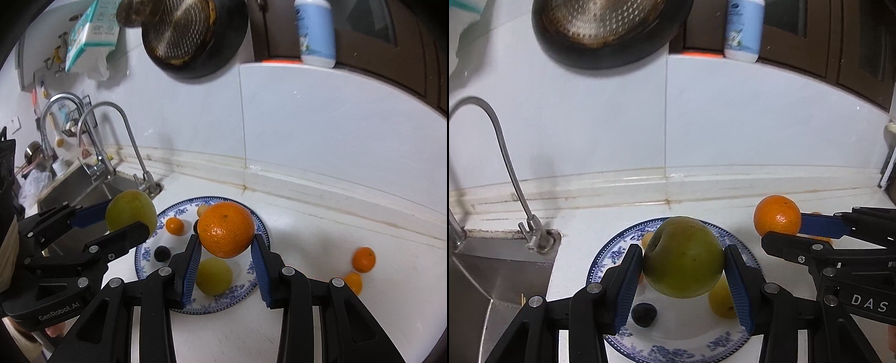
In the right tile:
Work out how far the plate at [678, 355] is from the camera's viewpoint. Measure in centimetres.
15.0
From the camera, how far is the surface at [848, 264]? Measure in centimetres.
7.2
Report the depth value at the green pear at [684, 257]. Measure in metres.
0.096
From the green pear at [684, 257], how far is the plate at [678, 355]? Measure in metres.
0.141
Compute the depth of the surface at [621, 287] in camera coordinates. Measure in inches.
3.0
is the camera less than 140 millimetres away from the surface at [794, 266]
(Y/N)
N
